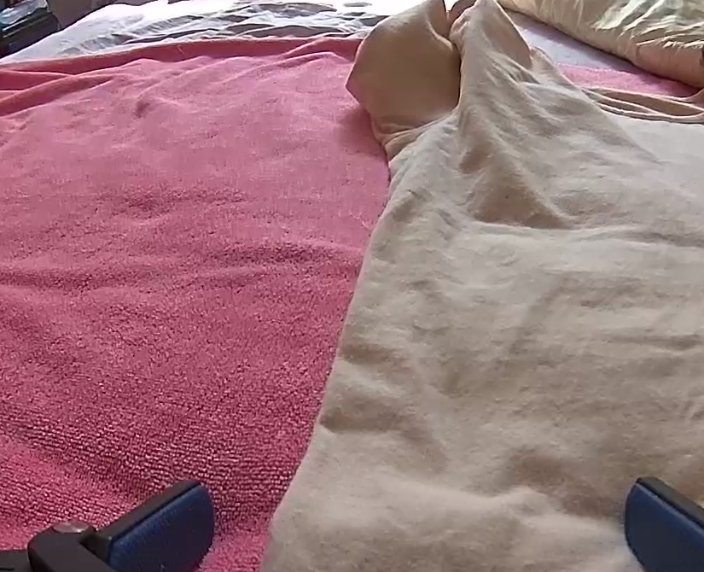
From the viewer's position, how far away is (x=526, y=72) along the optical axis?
37.1cm

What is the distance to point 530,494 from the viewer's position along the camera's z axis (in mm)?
135

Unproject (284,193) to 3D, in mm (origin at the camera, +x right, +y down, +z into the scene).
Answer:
(-31, -42, 287)

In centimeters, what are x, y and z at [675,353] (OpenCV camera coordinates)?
(9.8, 1.9, 17.5)

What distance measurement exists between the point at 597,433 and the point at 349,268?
109 mm

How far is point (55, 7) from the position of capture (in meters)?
1.015

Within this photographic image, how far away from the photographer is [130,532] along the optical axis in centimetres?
10.2

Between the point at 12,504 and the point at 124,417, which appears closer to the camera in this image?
the point at 12,504

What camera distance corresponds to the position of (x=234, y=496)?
14.4 cm

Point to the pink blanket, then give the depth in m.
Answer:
(78, 296), 0.222 m

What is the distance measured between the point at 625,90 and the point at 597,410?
1.278 feet

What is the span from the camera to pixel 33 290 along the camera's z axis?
0.226 meters

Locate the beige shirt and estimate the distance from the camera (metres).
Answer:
(676, 313), 0.193 metres

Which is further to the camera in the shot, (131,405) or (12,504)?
(131,405)

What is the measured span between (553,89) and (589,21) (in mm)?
306

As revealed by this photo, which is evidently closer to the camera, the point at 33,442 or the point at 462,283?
the point at 33,442

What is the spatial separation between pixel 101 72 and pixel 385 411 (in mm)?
476

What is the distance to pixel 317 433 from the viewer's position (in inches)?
6.12

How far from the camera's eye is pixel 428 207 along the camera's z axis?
0.821ft
